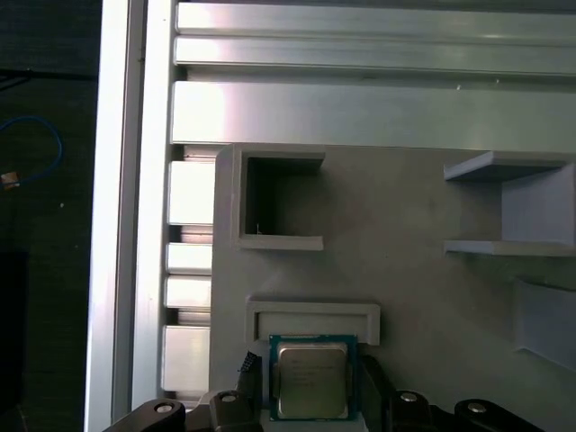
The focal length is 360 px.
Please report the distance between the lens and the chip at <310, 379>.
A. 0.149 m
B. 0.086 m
A. 0.149 m
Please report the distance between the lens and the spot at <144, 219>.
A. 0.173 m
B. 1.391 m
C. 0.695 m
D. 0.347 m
A. 0.173 m
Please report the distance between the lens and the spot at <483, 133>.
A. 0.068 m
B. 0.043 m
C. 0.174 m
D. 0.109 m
C. 0.174 m
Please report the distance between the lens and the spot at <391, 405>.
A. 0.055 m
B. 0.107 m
B. 0.107 m
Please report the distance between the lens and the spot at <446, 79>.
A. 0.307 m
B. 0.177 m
B. 0.177 m
